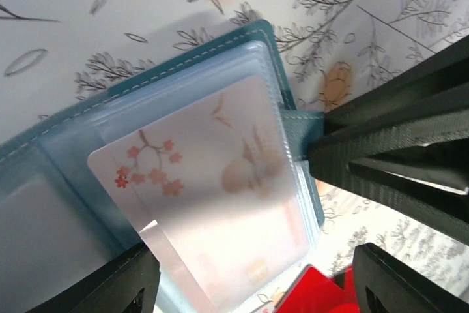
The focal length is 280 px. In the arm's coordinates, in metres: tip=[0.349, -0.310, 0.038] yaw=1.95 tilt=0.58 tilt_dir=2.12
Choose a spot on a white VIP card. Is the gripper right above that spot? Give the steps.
White VIP card: at (194, 175)
Spot straight below the gripper: (241, 241)
Gap right in the image ≈ -0.015 m
Gap up in the image ≈ 0.030 m
Image right, in the arm's axes = (cos(yaw), sin(yaw)) = (cos(1.95), sin(1.95)) = (-0.370, 0.929)
Image up, in the arm's axes = (-sin(yaw), cos(yaw)) = (-0.929, -0.370)
Move = gap right × image right + gap up × image up = -0.015 × (-0.370, 0.929) + 0.030 × (-0.929, -0.370) = (-0.022, -0.025) m
New position = tip + move = (0.349, -0.310) + (-0.022, -0.025) = (0.327, -0.335) m
Distance to move = √((-0.022)² + (-0.025)²) = 0.033 m
Lined up (within 0.02 m)? 0.033 ≥ 0.02, so no
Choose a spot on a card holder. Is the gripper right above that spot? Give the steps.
Card holder: at (42, 199)
Spot straight below the gripper: (241, 241)
Gap right in the image ≈ -0.056 m
Gap up in the image ≈ 0.028 m
Image right, in the arm's axes = (cos(yaw), sin(yaw)) = (cos(1.95), sin(1.95)) = (-0.370, 0.929)
Image up, in the arm's axes = (-sin(yaw), cos(yaw)) = (-0.929, -0.370)
Move = gap right × image right + gap up × image up = -0.056 × (-0.370, 0.929) + 0.028 × (-0.929, -0.370) = (-0.005, -0.062) m
New position = tip + move = (0.349, -0.310) + (-0.005, -0.062) = (0.344, -0.372) m
Distance to move = √((-0.005)² + (-0.062)²) = 0.062 m
Lined up (within 0.02 m)? 0.062 ≥ 0.02, so no
